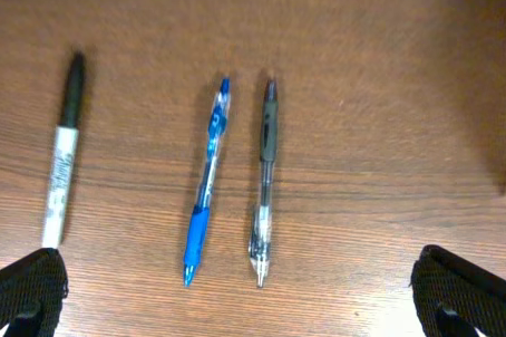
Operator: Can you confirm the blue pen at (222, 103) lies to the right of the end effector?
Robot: No.
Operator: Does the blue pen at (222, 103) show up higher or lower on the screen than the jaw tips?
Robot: Higher.
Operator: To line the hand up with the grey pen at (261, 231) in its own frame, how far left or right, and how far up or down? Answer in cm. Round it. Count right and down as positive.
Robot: (1, 9)
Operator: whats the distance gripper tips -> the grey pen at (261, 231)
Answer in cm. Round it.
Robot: 15
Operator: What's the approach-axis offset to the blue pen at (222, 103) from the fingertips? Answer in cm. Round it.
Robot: 15
